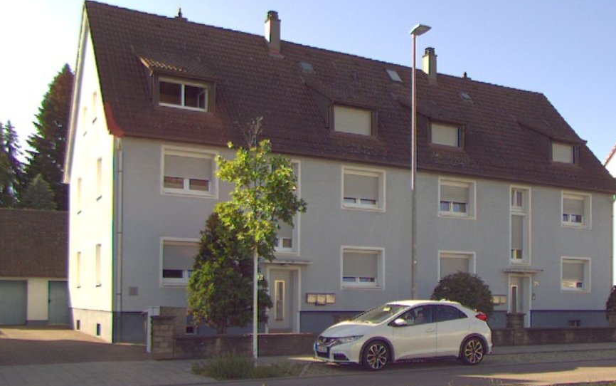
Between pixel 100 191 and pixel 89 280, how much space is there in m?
3.47

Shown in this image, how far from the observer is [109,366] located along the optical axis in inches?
550

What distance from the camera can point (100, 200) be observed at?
23.3 m

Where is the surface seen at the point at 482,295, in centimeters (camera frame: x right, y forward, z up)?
(598, 2335, -332)

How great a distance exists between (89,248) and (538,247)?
18.1 m

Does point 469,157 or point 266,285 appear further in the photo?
point 469,157

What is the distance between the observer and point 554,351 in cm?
1726

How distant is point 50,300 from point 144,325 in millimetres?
17095

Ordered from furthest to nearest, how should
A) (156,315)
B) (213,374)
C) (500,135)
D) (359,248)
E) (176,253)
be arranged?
(500,135) → (359,248) → (176,253) → (156,315) → (213,374)

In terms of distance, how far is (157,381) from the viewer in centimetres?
1238

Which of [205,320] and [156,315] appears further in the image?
[205,320]

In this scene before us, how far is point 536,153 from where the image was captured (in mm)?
31055

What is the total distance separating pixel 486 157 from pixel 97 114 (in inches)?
597

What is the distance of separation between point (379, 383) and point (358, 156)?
1499cm

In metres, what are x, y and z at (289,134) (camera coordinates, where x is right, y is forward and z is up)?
(-0.62, 25.07, 1.92)

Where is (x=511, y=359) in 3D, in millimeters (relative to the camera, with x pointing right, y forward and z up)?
(4706, 15608, -3673)

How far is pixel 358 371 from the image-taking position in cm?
1341

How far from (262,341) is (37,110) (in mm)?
58828

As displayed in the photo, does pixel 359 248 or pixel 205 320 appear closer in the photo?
pixel 205 320

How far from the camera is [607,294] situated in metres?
27.6

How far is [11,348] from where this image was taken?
18044 mm

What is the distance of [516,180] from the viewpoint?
29419 millimetres

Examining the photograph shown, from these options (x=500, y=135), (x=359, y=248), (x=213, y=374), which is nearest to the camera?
(x=213, y=374)
